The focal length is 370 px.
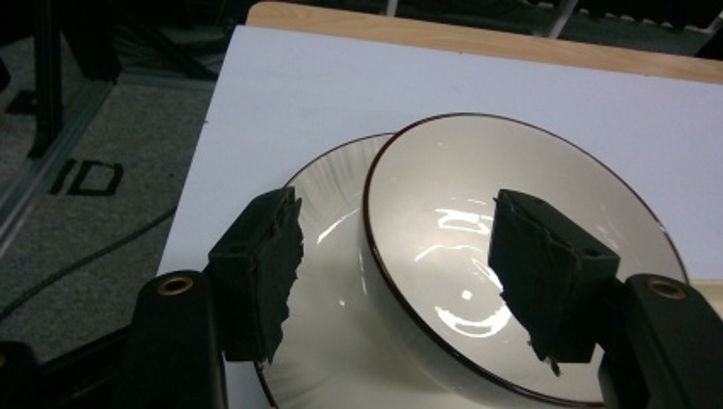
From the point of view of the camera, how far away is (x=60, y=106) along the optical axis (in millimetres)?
1016

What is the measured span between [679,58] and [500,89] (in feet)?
1.08

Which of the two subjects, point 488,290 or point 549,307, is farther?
point 488,290

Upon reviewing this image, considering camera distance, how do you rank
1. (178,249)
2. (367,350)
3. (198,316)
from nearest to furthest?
1. (198,316)
2. (367,350)
3. (178,249)

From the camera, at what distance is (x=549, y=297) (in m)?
0.08

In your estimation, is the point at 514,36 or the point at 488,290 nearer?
the point at 488,290

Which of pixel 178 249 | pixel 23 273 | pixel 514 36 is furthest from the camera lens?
pixel 23 273

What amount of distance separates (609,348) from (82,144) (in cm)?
127.6

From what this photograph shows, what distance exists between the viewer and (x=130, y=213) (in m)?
0.91

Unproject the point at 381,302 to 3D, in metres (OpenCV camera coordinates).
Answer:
(0.006, 0.031, 0.117)

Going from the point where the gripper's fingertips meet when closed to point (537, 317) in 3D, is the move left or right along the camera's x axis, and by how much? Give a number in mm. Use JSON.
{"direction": "right", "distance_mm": 30}

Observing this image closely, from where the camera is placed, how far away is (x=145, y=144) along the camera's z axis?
1063 mm

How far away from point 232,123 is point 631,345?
0.760 ft

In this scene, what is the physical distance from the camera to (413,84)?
0.30 m

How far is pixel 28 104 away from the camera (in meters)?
1.08

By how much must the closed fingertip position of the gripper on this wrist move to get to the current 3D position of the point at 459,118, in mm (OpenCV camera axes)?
(31, -38, 44)

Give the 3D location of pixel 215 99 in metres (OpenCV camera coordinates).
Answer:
(-0.100, -0.072, 0.251)

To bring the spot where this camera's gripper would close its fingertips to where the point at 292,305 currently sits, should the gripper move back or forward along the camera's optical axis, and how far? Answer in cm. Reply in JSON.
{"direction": "forward", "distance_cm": 4.9}

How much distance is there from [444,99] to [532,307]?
23.4 centimetres

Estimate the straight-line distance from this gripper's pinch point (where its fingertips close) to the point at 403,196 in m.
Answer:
0.06

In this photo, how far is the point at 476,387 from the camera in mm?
100

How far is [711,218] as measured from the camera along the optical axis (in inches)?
9.92

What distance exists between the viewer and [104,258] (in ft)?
2.72

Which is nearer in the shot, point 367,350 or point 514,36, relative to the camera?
point 367,350

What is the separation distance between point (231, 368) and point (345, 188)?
100mm

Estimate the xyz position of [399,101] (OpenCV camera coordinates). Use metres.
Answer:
(0.029, -0.078, 0.280)

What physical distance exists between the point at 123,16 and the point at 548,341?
144.2 centimetres
